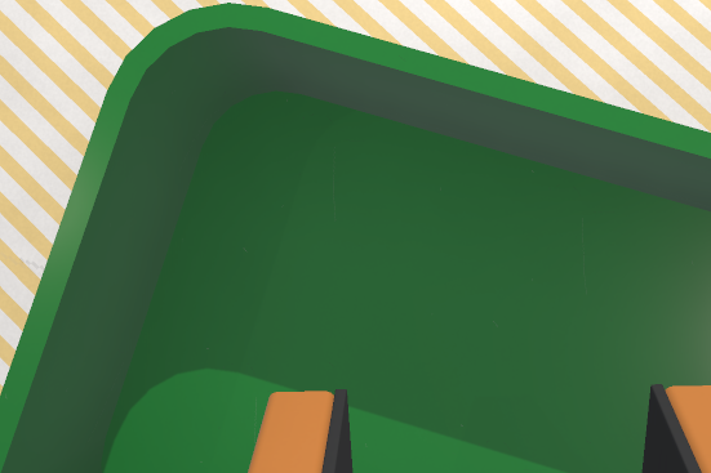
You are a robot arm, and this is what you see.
1. Quick one: in the hand's frame, is the spot at (487,10) up or down from the tool line, and how far (inches)? A rough figure will do. Leave out the unit. Count up as positive.
2
2. Is the bin seen at (420,289) positioned to the left or right of the gripper in this frame?
left
3. From the TCP, which is closer: the spot at (537,307) or the spot at (214,195)?
spot at (537,307)
